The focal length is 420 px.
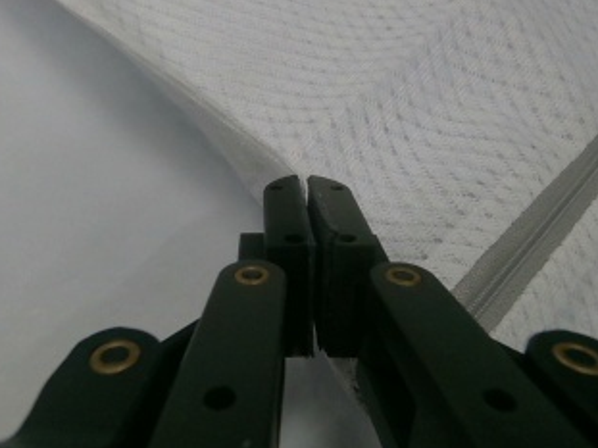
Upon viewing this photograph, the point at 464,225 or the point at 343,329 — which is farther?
the point at 464,225

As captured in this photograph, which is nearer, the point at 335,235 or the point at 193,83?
the point at 335,235

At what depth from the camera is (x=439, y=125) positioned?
14.6 centimetres

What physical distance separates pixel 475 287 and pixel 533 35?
0.12 m

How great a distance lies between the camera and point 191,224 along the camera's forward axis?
12.3 centimetres

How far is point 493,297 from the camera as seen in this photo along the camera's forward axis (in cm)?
11.2

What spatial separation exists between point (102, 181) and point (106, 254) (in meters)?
0.02

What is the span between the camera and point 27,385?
102mm

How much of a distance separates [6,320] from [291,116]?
105 mm

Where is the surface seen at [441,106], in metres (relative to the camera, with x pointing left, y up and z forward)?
(-0.051, 0.042, 0.152)

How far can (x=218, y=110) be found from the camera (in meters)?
0.13

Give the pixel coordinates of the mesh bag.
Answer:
[462,108]

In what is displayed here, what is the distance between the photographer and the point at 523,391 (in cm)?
5.4

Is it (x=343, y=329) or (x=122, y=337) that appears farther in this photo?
(x=343, y=329)

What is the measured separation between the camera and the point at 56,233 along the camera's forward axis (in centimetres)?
11.9

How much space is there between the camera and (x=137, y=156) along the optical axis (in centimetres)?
13.1

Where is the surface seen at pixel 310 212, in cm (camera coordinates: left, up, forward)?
(-0.3, 0.3, 10.2)

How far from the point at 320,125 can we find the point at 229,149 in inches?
1.26
